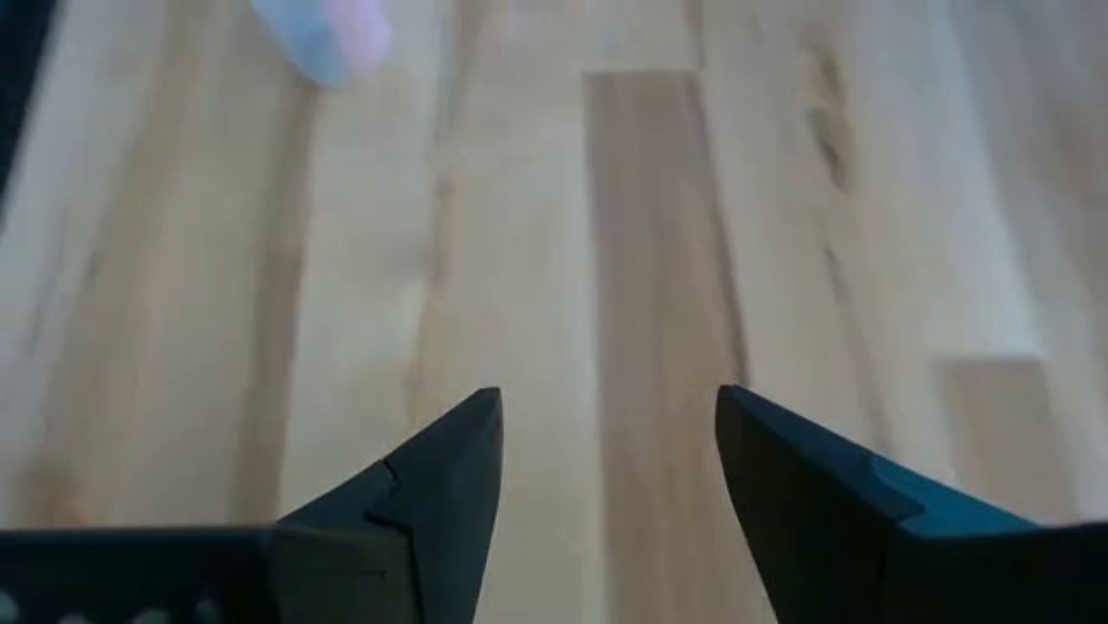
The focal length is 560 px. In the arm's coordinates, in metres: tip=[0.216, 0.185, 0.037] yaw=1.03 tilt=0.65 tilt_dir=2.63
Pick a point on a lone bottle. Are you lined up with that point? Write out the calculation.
Lone bottle: at (331, 37)
Going straight down, the gripper lands at: (606, 431)
Error right in the image: about -0.081 m
Error up in the image: about 0.115 m
Image right, in the arm's axes = (cos(yaw), sin(yaw)) = (cos(1.03), sin(1.03)) = (0.515, 0.857)
Image up, in the arm's axes = (-sin(yaw), cos(yaw)) = (-0.857, 0.515)
Move = error right * image right + error up * image up = -0.081 * (0.515, 0.857) + 0.115 * (-0.857, 0.515) = (-0.140, -0.010) m
Goal = tip + move = (0.216, 0.185) + (-0.140, -0.010) = (0.076, 0.175) m
Distance to move = sqrt((-0.140)^2 + (-0.010)^2) = 0.140 m
Lined up (within 0.02 m)? 0.140 >= 0.02, so no
